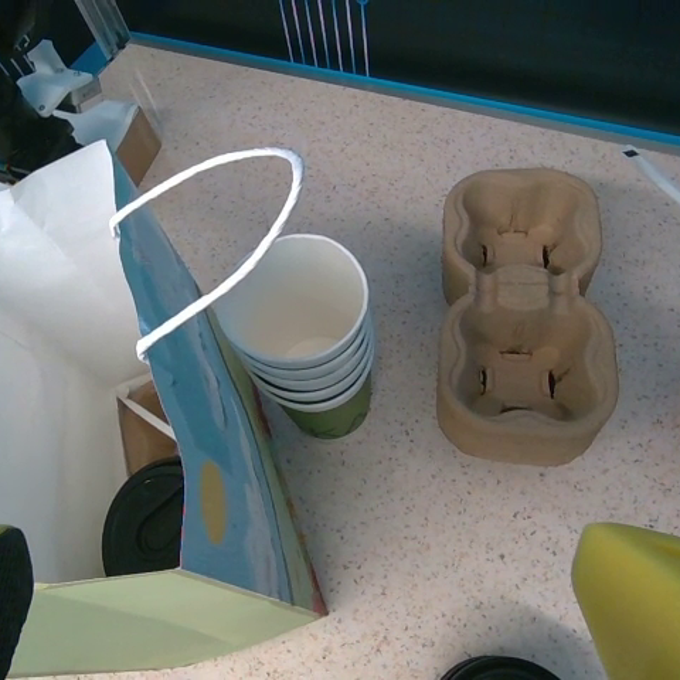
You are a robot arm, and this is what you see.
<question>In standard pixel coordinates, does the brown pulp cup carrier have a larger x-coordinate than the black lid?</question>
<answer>yes</answer>
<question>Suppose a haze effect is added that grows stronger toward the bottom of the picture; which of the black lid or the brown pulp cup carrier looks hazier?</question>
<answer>the black lid</answer>
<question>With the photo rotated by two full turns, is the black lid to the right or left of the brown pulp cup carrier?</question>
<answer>left</answer>
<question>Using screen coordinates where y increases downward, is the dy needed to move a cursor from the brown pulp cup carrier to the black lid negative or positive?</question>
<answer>positive</answer>
